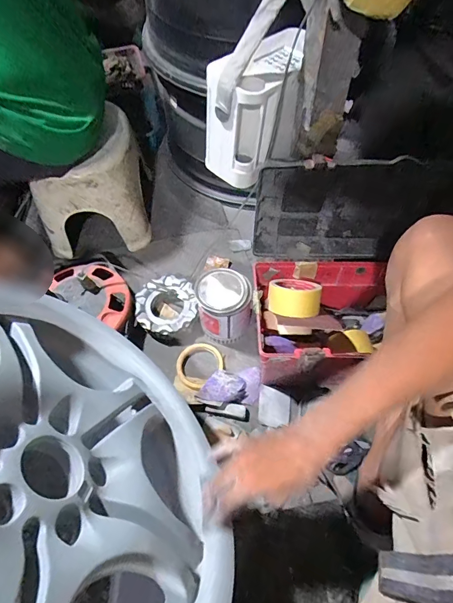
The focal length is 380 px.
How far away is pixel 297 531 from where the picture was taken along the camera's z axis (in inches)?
23.02

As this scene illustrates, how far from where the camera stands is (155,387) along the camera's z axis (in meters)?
0.576

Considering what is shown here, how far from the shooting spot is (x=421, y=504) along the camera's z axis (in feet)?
1.395

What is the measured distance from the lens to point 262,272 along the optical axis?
711 millimetres

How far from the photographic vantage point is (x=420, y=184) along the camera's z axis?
0.548m

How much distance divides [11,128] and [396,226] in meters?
0.640

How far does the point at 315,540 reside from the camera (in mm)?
578

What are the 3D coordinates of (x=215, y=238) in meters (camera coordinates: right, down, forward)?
(-0.027, -0.152, 0.910)

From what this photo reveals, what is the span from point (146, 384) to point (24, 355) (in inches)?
7.33

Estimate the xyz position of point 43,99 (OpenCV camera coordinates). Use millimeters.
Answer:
(-277, -308, 570)

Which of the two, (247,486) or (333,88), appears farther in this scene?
(333,88)

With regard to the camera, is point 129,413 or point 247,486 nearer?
point 247,486

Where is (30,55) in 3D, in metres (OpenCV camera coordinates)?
(-0.278, -0.349, 0.531)

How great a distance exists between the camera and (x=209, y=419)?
690 mm

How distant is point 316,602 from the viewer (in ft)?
1.818

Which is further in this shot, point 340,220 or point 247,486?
point 340,220

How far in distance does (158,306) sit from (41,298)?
0.324 metres

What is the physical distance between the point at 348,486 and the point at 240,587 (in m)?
0.220

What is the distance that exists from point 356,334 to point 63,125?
0.623 metres

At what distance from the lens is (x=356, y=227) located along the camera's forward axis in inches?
25.78

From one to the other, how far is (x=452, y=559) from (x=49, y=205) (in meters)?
0.831

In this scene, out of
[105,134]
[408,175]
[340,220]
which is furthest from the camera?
[105,134]

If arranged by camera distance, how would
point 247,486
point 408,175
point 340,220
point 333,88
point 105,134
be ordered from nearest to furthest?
point 247,486
point 333,88
point 408,175
point 340,220
point 105,134
